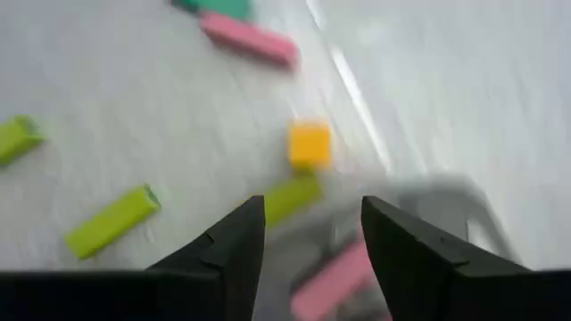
The lime block near (x=290, y=196) has a depth from the camera of 9.1 inches.
The planar move that aligns the end effector with the pink block near (x=335, y=281) is 1.0 inches to the right and 4.2 inches down.
The remaining forward travel before the fingers are even with the yellow cube is 4.4 inches.
Along where the gripper points, the separation between its tips and the pink block near (x=335, y=281) is 3.0 inches.
